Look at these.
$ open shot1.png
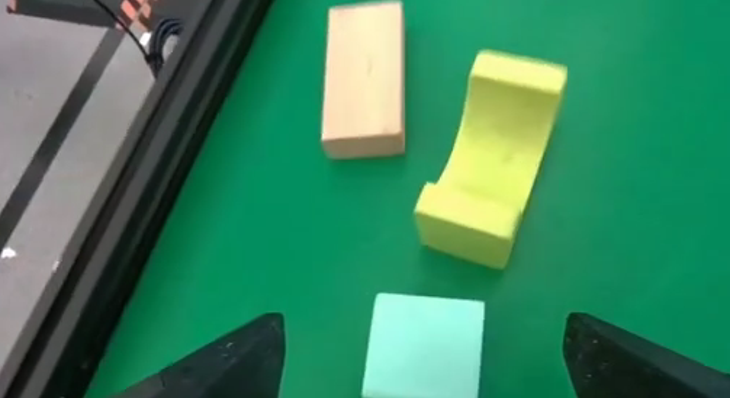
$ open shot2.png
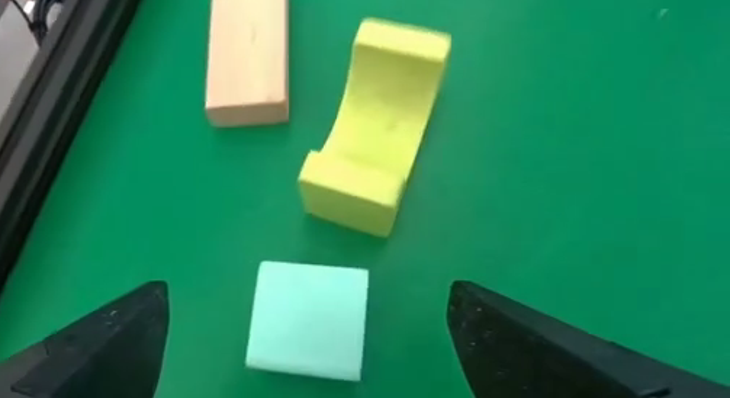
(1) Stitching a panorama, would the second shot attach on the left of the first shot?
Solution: no
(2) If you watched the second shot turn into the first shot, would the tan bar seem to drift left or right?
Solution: right
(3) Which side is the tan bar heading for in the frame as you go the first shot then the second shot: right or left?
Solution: left
